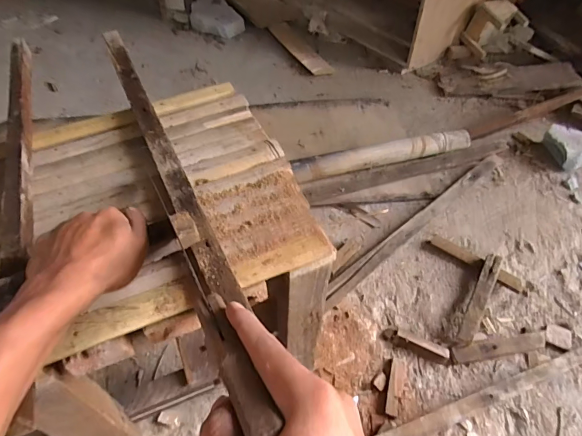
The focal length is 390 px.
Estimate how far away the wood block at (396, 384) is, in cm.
76.2
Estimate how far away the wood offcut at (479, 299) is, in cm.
85.1
